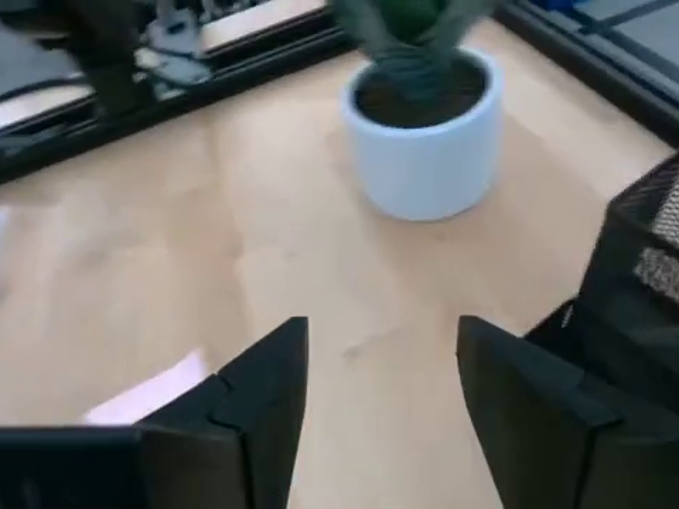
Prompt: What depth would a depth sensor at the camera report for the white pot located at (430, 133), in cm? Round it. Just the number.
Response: 25

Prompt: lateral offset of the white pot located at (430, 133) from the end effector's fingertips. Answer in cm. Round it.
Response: 4 to the right

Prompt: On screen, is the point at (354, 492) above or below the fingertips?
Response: below

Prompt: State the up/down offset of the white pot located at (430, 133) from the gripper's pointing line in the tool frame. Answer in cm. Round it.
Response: 3 up

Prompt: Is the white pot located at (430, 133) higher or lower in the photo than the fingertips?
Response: higher

